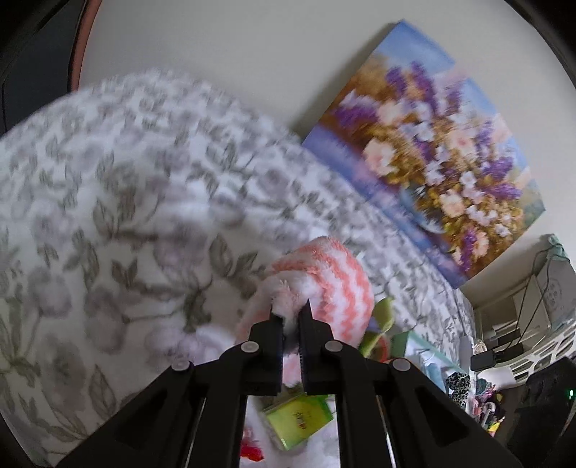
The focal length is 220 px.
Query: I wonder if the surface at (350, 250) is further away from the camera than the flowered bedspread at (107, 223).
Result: yes
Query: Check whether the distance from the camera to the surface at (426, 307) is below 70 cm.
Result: yes
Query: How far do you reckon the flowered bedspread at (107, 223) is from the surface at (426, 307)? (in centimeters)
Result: 55.5
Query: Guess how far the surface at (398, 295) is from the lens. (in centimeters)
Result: 35.9
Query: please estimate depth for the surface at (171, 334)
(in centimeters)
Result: 17.1
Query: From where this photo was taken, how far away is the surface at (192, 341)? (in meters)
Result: 0.178
